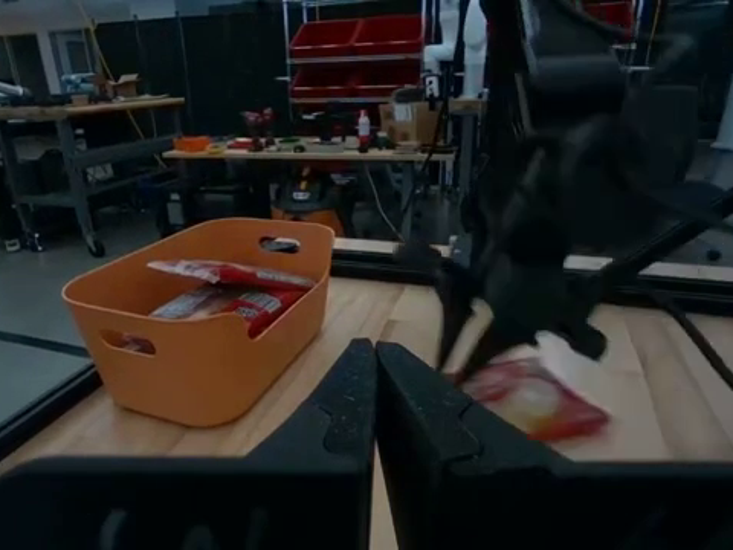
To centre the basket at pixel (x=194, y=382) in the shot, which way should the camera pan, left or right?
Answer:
left
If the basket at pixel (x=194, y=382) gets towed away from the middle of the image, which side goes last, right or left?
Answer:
right
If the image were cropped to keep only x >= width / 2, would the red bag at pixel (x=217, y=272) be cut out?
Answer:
yes
